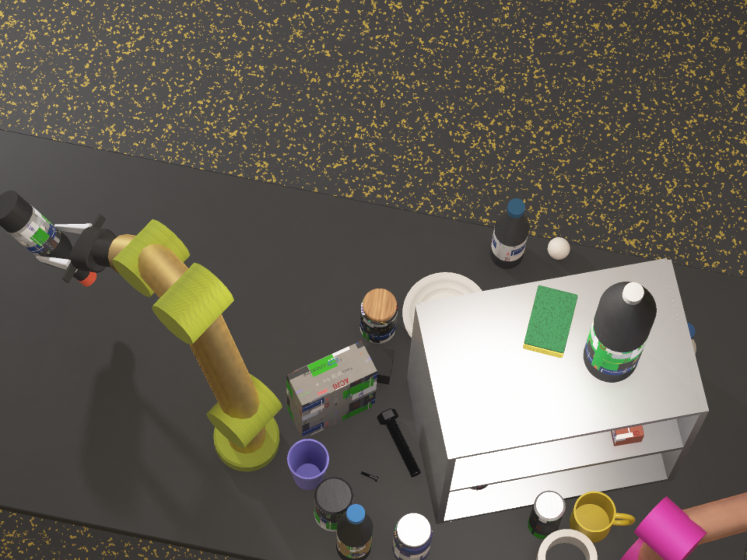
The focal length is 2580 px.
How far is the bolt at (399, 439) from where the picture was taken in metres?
4.46 meters
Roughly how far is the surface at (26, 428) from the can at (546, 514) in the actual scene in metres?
0.92 meters
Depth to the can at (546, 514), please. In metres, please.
4.31 meters
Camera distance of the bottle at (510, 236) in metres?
4.46 meters
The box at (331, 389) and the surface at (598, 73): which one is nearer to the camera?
the box at (331, 389)
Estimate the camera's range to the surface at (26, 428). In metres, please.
4.48 meters
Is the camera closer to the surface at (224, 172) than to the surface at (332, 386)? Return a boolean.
false
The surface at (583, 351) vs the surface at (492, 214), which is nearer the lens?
the surface at (583, 351)
